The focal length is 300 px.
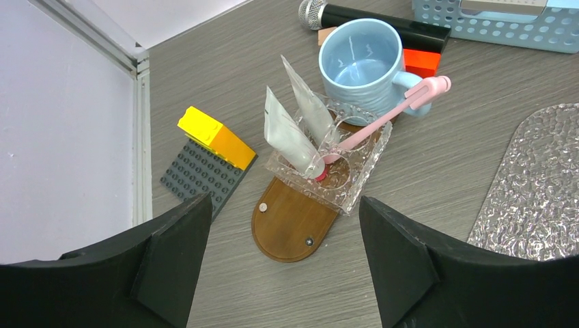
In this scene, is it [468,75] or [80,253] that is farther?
[468,75]

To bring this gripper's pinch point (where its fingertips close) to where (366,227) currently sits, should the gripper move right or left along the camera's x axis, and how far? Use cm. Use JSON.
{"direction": "right", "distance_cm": 3.8}

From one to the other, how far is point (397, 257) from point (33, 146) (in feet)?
1.723

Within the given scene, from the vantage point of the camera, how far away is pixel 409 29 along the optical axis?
40.4 cm

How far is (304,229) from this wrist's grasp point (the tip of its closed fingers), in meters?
0.226

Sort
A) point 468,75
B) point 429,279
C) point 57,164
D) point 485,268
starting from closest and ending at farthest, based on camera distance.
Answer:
point 485,268 → point 429,279 → point 468,75 → point 57,164

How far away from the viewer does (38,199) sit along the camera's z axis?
16.12 inches

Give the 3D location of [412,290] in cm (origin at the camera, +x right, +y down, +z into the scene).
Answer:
(3.6, 3.7, 8.6)

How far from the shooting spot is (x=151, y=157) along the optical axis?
1.729ft

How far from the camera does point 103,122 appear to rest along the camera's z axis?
56.2cm

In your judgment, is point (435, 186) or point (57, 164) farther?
point (57, 164)

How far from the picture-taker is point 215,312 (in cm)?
39.5

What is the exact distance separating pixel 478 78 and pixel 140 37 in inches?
25.17

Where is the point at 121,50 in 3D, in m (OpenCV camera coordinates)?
(-0.367, -0.249, 0.641)

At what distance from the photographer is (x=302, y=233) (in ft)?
1.196

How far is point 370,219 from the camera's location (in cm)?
12.9

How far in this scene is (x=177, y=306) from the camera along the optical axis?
0.104 m

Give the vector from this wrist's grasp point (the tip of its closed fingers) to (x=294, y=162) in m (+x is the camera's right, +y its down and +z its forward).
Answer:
(0.008, -0.020, 0.146)

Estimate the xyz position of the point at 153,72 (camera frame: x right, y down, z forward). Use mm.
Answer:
(-278, -189, 602)

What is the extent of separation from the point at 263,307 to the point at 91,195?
0.344 metres

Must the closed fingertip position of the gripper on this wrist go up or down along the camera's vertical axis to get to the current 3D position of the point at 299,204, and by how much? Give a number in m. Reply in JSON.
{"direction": "down", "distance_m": 0.033}

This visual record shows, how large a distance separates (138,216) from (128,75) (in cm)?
34.6

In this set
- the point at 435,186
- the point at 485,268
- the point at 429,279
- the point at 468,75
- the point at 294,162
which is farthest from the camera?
the point at 468,75

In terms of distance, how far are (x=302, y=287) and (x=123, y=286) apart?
0.328 metres

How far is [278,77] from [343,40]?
0.521 ft

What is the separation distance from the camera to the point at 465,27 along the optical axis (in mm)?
381

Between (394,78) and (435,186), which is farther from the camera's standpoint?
(435,186)
